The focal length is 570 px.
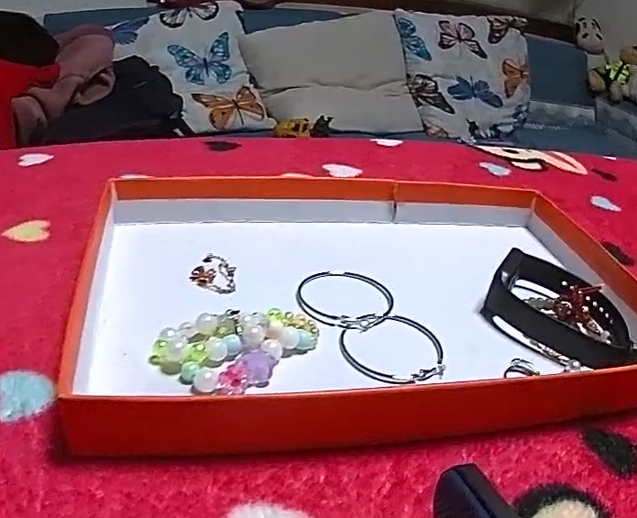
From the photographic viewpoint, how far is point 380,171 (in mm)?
477

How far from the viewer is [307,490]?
0.612ft

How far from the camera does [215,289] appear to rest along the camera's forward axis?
28.7 centimetres

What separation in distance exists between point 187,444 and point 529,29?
2.668 m

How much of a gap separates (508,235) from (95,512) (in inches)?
12.79

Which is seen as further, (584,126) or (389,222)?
(584,126)

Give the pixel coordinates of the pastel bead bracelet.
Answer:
(236, 342)

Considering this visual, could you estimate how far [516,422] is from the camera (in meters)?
0.222

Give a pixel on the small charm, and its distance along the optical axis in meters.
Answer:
(213,273), 0.296 meters

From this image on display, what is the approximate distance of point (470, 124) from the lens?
195.3 cm

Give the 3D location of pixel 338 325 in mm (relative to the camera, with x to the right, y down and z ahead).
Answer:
(10, 32, 273)

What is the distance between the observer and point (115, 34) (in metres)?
1.590

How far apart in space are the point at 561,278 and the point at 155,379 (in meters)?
0.237

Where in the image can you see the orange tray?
(373,417)

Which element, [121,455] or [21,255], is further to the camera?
[21,255]

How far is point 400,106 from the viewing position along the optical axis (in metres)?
1.896

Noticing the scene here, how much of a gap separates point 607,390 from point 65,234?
318 millimetres

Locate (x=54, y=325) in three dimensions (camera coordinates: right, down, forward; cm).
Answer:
(-12.6, 3.1, 25.0)

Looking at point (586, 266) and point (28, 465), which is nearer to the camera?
point (28, 465)

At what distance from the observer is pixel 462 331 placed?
0.282m
